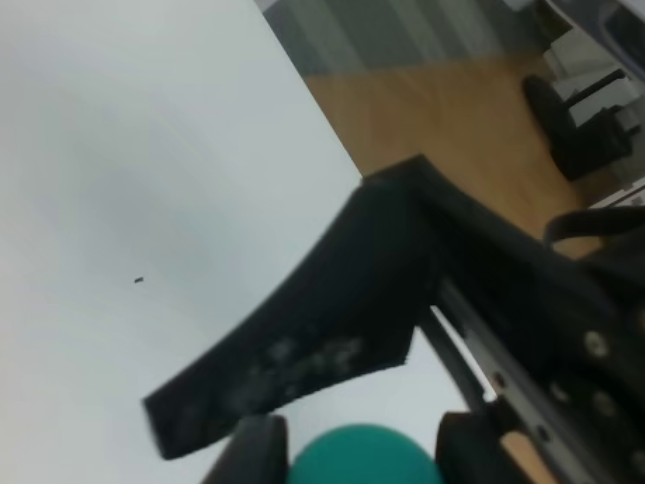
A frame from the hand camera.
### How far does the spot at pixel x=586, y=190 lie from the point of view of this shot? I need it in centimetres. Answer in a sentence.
I'd estimate 422.6 cm.

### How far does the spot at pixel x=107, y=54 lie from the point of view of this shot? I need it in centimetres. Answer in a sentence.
I'd estimate 56.7 cm.

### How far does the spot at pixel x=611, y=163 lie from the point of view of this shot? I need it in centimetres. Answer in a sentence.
I'd estimate 430.8 cm.

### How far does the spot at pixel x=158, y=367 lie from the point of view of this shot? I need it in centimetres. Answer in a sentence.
I'd estimate 46.7 cm.

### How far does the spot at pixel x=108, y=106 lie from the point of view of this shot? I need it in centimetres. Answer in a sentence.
I'd estimate 54.2 cm.

